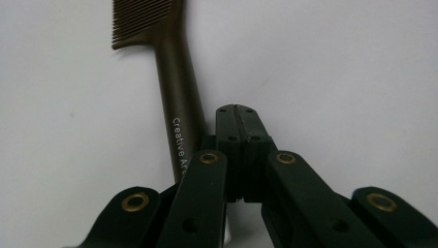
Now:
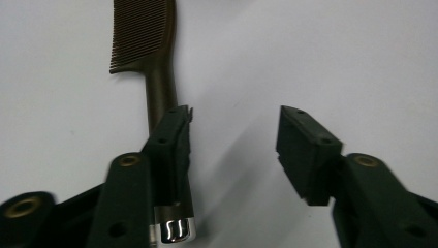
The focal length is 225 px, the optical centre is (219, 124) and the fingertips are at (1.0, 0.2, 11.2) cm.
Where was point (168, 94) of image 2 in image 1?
[184, 67]
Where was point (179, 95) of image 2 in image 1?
[195, 68]
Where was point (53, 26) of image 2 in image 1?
out of view
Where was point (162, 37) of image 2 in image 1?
[171, 2]
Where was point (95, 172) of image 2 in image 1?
[99, 160]
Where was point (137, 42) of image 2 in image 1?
[142, 11]
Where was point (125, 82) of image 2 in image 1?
[131, 57]
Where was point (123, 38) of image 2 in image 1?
[125, 7]
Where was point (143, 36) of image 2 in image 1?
[147, 3]
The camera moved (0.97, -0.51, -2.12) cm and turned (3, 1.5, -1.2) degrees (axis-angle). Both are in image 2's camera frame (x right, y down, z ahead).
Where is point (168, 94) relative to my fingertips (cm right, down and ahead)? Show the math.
In image 1: (184, 67)
Lens distortion: small
With the camera's turn undone = (184, 67) rotated by (-3, -1.5, 1.2) degrees = (179, 78)
Shift in y = 78 - 94 = -16 px
Pixels from centre = 78 - 124 = -46 px
Depth = (focal length * move down - pixels from centre * move ahead) / shift = (225 * (-0.51) - (-46) * (-2.12)) / (-16) = (-114.75 - 97.52) / (-16) = -212.27 / (-16) = 13.3 cm
Right of the camera = (x - centre x) * depth / focal length = (168 - 219) * 13.3 / 225 = -3.0 cm
Down from the camera = (y - centre y) * depth / focal length = (94 - 124) * 13.3 / 225 = -1.8 cm
From the fingertips = (right, down, depth) - fingertips = (-3.0, -1.8, 13.3) - (1.0, 0.2, 11.2) = (-4.0, -2.0, 2.1) cm
Is that point where the fingertips would close? no
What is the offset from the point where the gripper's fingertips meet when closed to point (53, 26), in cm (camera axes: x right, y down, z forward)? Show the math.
In image 1: out of view, so can't triangulate
Depth by eye: about 18.5 cm
Right of the camera: about -13.8 cm
Down from the camera: about -8.1 cm
From the fingertips = (right, down, depth) - fingertips = (-13.8, -8.1, 18.5) - (1.0, 0.2, 11.2) = (-14.8, -8.3, 7.3) cm
Is that point where the fingertips would close? no
